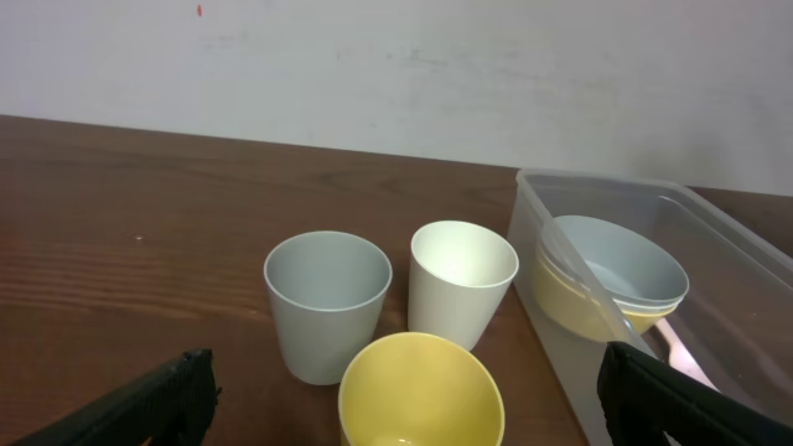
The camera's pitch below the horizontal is 33 degrees.
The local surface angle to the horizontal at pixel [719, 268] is 87 degrees.
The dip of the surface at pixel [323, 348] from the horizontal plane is 83 degrees.
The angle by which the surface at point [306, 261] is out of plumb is 8 degrees.
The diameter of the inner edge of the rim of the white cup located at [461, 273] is 7.2 cm.
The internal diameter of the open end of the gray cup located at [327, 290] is 7.0 cm.
